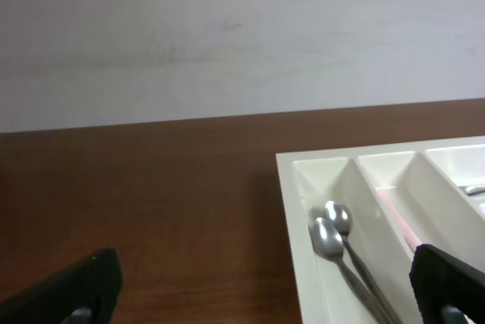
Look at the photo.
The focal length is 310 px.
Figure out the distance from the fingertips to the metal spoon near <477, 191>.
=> Around 38.1 cm to the metal spoon near <477, 191>.
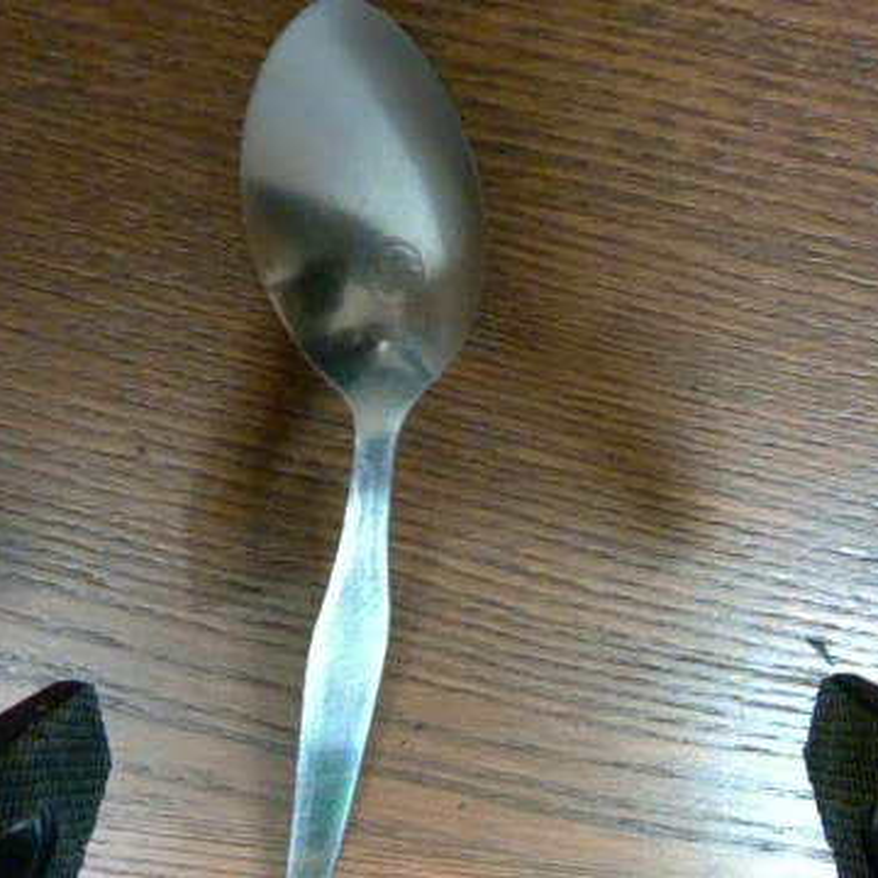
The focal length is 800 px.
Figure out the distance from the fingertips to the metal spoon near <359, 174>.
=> Around 6.4 cm to the metal spoon near <359, 174>.
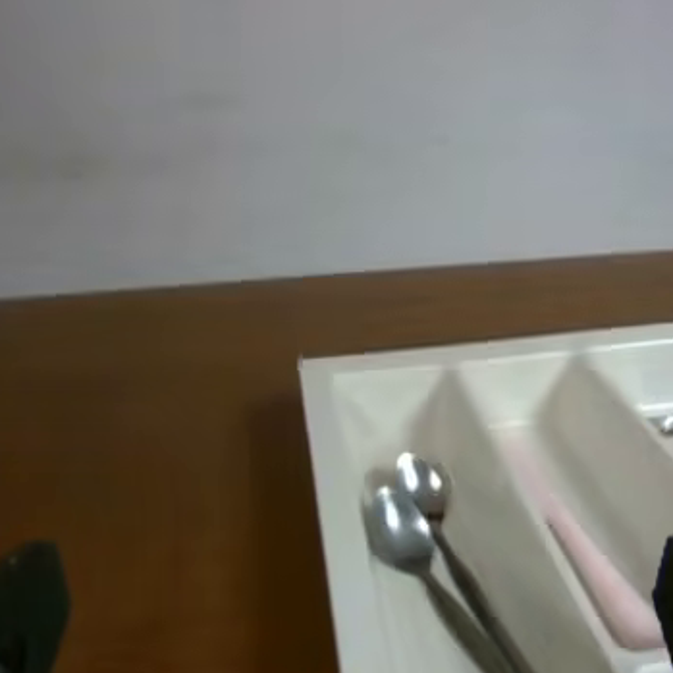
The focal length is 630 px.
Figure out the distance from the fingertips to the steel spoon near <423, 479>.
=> Around 24.0 cm to the steel spoon near <423, 479>.
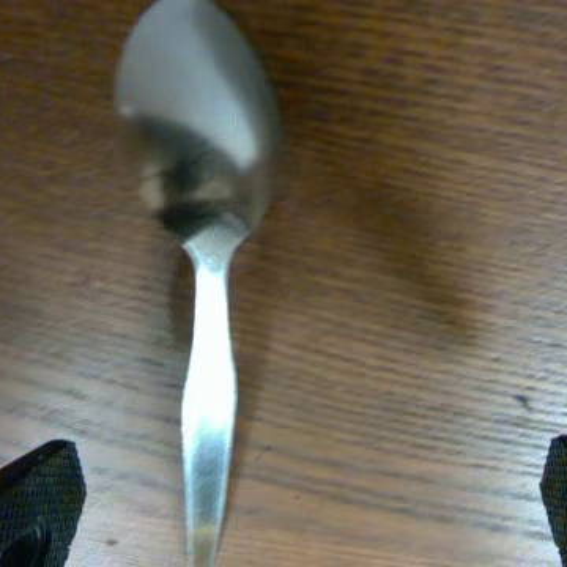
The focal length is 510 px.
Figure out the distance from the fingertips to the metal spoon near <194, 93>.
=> Around 7.0 cm to the metal spoon near <194, 93>.
